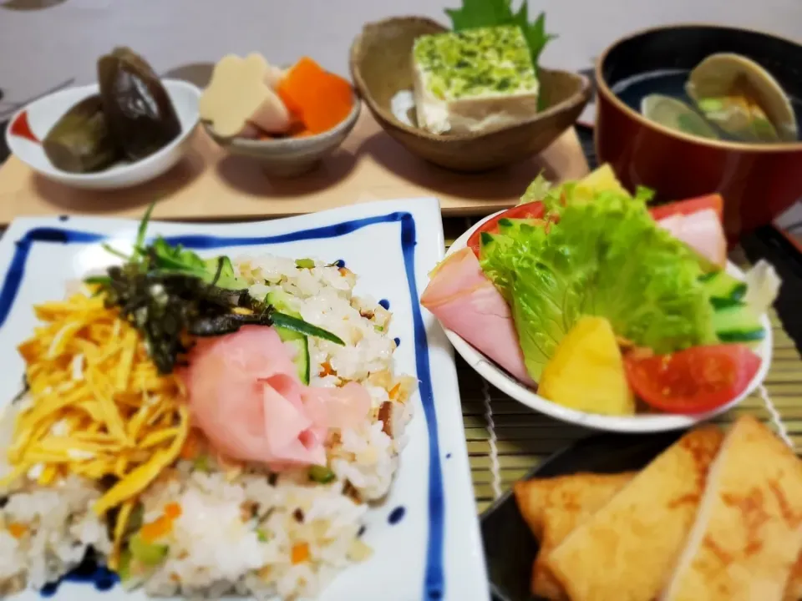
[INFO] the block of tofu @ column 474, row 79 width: 2.3 inches
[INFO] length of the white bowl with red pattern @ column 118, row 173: 3.8 inches
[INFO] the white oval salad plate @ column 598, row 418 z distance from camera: 10.8 inches
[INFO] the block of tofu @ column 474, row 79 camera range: 15.8 inches
